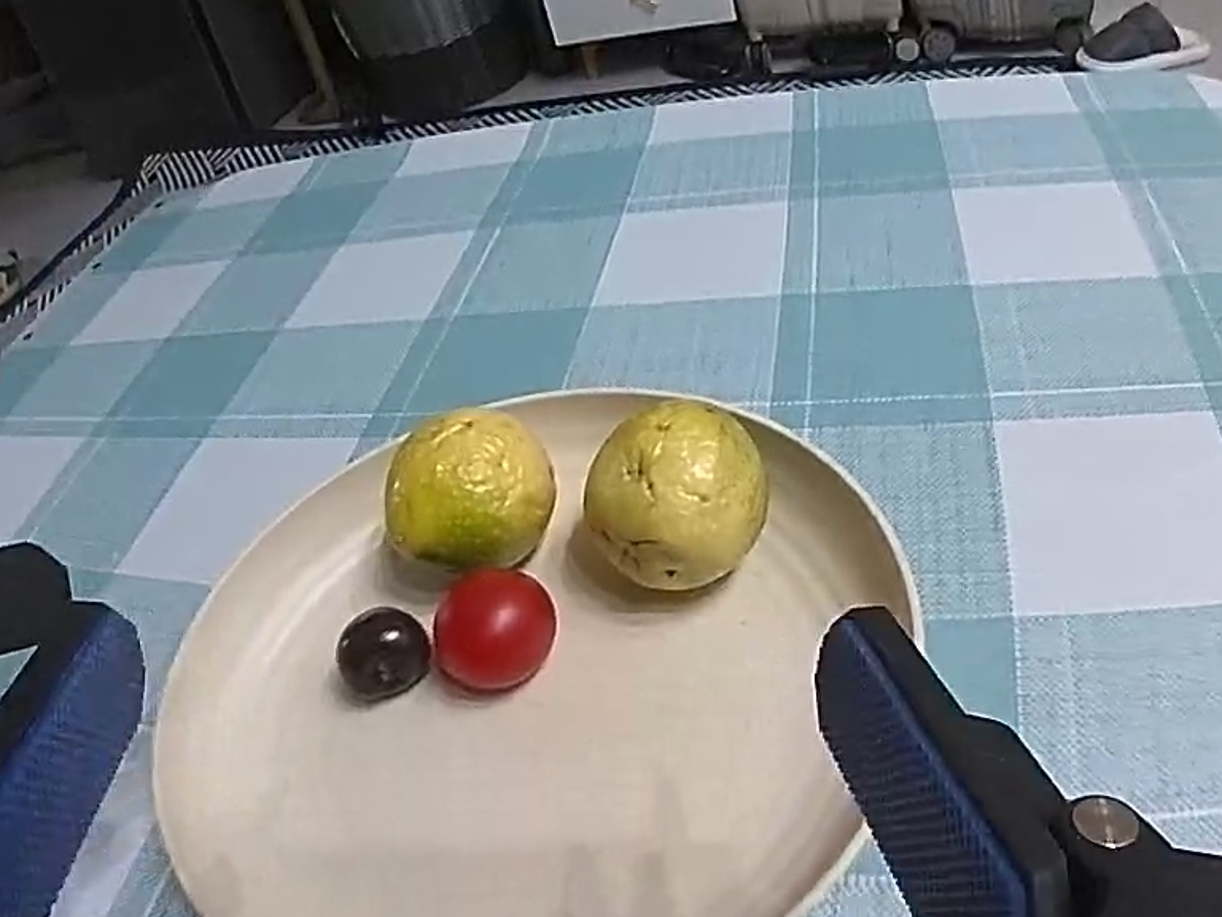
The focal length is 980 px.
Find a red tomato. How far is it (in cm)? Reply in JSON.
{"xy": [494, 631], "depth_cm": 24.0}
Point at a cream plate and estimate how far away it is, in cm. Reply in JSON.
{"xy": [481, 876], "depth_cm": 20.9}
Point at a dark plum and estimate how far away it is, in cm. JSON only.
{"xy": [382, 651], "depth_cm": 25.0}
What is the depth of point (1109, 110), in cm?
39.5
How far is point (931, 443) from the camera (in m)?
0.278
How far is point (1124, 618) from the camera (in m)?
0.207
